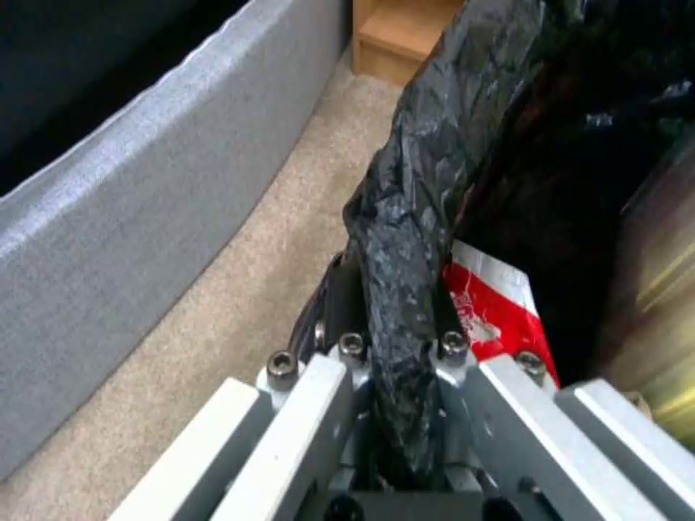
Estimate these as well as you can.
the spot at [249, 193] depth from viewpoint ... 50.4 cm.
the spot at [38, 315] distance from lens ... 31.6 cm.
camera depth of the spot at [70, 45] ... 30.3 cm.
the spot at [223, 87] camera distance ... 40.5 cm.
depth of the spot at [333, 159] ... 58.2 cm.
